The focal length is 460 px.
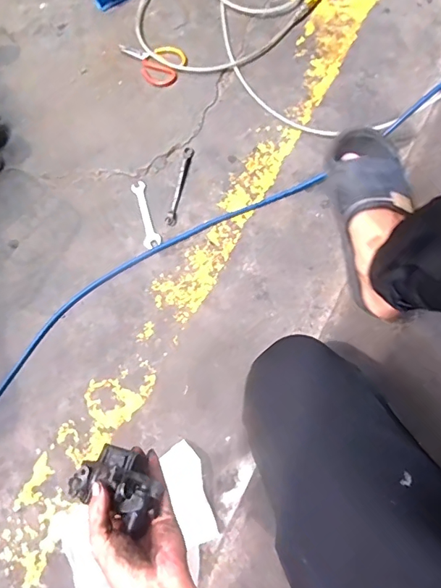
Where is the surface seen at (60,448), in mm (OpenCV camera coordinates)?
(-311, 301, 877)

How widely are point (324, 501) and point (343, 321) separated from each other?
1.235ft

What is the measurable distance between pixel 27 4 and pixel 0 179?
49.0 cm

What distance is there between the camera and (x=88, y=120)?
1.085 metres

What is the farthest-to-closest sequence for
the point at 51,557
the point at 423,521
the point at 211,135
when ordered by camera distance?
the point at 211,135 → the point at 51,557 → the point at 423,521

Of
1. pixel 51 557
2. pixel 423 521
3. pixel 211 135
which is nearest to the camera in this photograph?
pixel 423 521

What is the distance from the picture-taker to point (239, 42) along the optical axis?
1.113 m

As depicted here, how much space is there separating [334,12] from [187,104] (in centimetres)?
40.7

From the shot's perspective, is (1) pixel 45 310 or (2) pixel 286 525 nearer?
(2) pixel 286 525

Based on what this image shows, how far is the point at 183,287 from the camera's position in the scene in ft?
3.157

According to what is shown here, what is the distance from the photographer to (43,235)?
101.3 cm

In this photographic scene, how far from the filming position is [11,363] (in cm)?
93.2

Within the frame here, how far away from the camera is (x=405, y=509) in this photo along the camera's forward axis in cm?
43.3

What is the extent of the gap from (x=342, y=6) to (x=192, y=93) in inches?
16.02

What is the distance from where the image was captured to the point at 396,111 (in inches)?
40.24

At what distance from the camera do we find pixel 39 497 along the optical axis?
847mm

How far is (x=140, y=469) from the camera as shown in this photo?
48.4 centimetres

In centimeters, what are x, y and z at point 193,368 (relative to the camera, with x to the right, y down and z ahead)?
(-5.3, 14.8, 90.9)

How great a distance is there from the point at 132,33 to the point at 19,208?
0.504 m

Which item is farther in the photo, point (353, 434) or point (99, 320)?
point (99, 320)

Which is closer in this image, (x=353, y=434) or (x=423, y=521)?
(x=423, y=521)

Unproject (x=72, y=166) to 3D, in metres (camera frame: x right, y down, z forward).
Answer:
(-0.335, -0.287, 1.059)

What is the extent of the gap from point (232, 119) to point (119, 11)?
418mm
